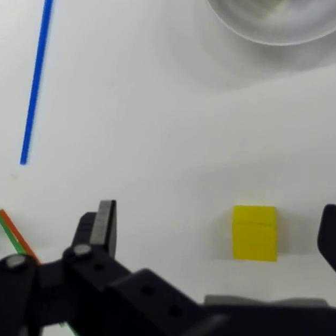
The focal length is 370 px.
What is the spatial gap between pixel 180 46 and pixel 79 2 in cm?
13.3

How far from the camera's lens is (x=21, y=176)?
554 mm

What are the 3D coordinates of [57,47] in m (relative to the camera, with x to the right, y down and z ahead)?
(-0.142, -0.155, 0.465)

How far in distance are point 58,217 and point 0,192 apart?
108 millimetres

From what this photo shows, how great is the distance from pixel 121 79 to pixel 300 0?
0.212m

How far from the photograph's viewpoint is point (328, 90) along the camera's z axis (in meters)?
0.420

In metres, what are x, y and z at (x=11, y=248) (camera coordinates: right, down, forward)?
(-0.273, 0.140, 0.615)

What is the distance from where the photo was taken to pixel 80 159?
51.8 cm

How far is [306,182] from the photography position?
0.460m

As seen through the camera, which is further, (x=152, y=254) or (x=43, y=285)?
(x=152, y=254)

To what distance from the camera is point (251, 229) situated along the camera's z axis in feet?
1.457

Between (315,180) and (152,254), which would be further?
(152,254)

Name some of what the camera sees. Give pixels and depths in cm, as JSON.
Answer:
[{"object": "yellow block", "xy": [254, 236], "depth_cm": 44.5}]

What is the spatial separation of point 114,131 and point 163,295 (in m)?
0.415

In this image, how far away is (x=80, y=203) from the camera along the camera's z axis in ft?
1.793

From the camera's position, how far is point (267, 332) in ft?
0.262

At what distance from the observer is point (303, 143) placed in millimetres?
445

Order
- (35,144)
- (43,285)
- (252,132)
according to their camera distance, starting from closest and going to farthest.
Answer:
(43,285) < (252,132) < (35,144)
